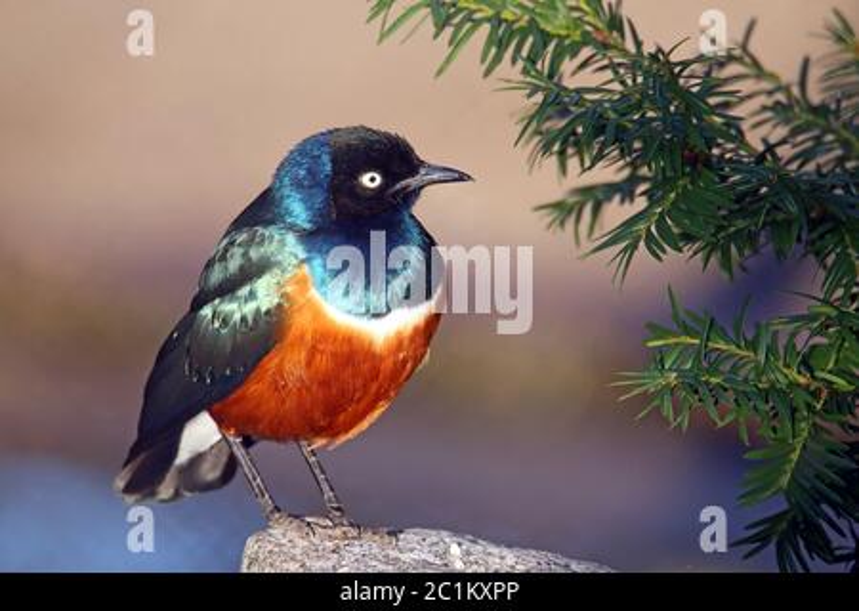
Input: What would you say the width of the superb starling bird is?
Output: 3.1 in.
